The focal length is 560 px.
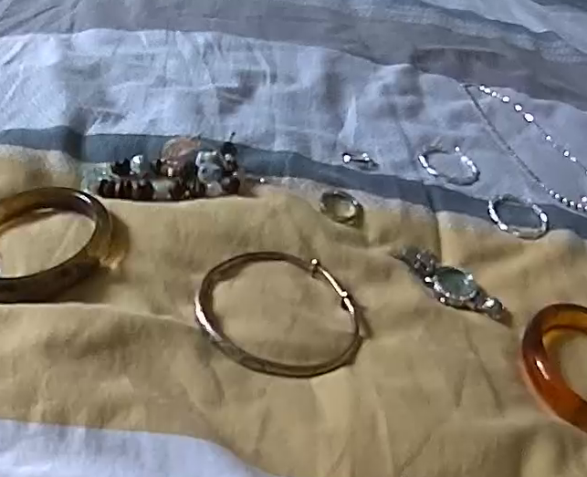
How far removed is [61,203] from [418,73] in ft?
1.084

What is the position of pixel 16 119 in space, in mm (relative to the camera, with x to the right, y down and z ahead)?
(-169, -82, 319)

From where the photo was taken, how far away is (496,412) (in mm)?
208

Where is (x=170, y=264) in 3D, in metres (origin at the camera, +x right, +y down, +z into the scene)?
(-0.053, 0.011, 0.241)

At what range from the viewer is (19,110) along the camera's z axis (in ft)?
1.076

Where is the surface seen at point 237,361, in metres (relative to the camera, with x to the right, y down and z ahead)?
(-0.021, 0.046, 0.206)

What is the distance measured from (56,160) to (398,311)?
0.644 feet

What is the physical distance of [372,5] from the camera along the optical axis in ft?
2.062

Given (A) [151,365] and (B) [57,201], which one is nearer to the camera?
(A) [151,365]

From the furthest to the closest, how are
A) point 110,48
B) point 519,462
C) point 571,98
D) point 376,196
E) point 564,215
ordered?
1. point 571,98
2. point 110,48
3. point 564,215
4. point 376,196
5. point 519,462

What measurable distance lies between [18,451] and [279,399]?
3.70 inches

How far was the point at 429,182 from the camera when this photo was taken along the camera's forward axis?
33.7 cm

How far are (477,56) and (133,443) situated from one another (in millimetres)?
512

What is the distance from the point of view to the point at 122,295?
222 mm

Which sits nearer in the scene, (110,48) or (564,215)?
(564,215)

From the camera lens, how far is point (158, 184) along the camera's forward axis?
0.285 meters

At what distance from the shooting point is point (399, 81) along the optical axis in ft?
1.468

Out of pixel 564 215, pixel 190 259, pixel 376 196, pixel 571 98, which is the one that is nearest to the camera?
pixel 190 259

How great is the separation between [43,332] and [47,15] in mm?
422

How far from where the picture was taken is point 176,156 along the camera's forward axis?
302mm

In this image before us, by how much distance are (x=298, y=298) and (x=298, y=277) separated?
0.014 metres

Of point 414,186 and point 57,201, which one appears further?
point 414,186

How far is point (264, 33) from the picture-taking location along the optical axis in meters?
0.485
